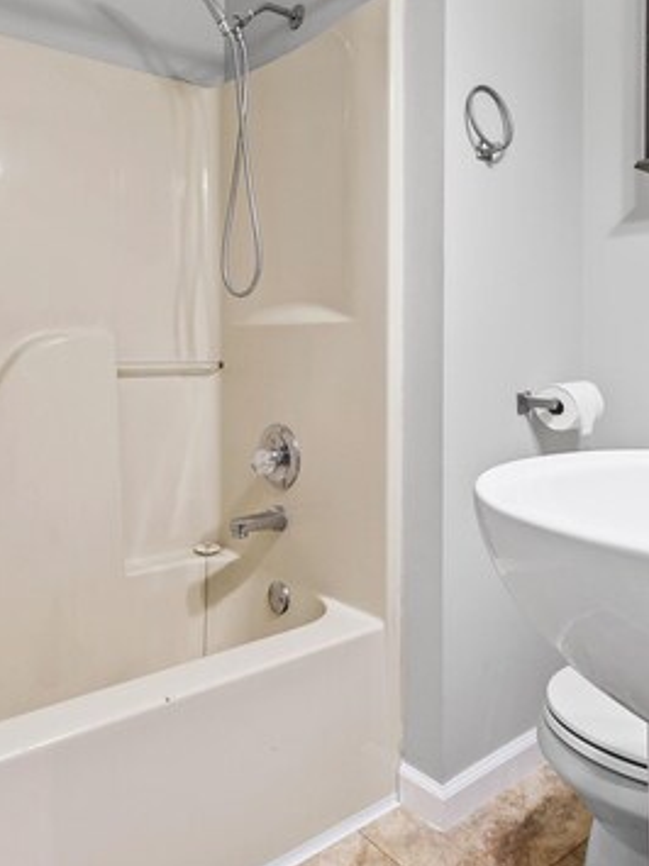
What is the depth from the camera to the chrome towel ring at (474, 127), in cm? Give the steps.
Edge pixels: (479, 84), (497, 164)
Physical size across the line of sight ~ 15.3 cm
Apparent size = sqrt((497 - 479)**2 + (164 - 84)**2) = 82 px
Focal length ~ 630 px
Depth = focal length * physical size / apparent size = 630 * 15.3 / 82 = 117.5 cm
